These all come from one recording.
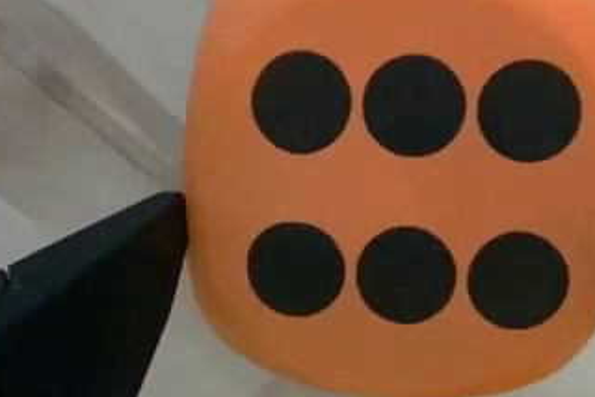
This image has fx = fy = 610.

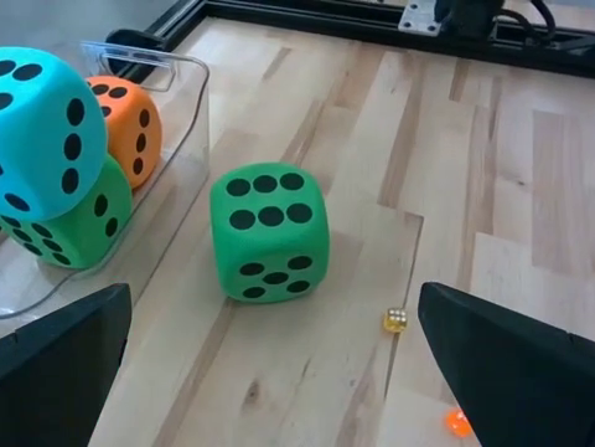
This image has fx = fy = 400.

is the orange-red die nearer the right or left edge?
left
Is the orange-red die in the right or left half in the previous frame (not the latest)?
right
